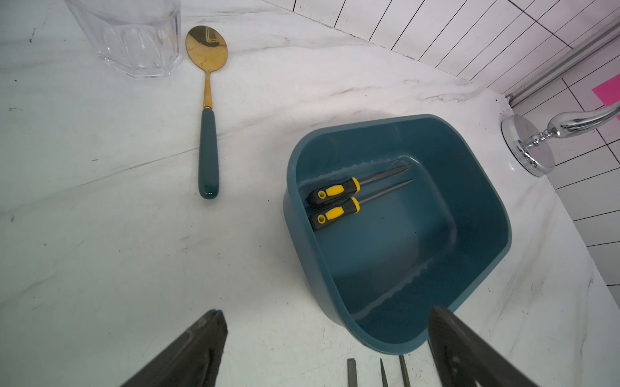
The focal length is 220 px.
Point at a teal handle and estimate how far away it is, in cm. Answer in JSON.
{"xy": [207, 152], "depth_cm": 19.0}
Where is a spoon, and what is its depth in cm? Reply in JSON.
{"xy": [207, 50], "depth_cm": 22.5}
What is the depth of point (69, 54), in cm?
18.2
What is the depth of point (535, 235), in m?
0.39
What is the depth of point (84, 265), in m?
0.14
